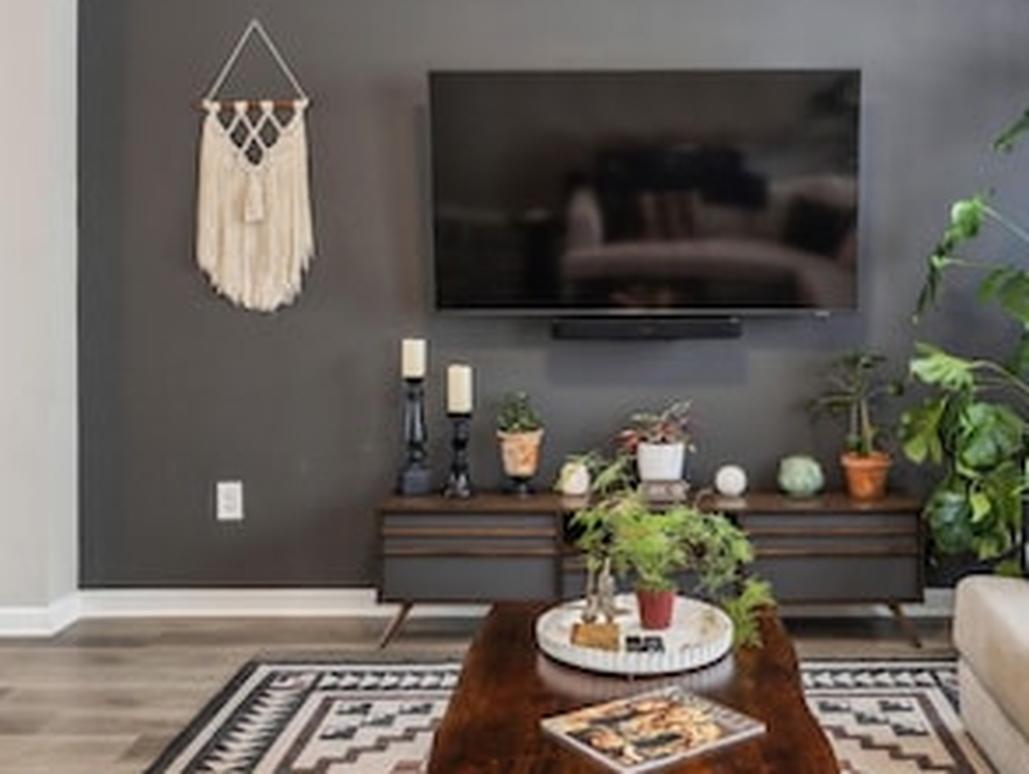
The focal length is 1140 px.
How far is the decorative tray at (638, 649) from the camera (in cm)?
231.2
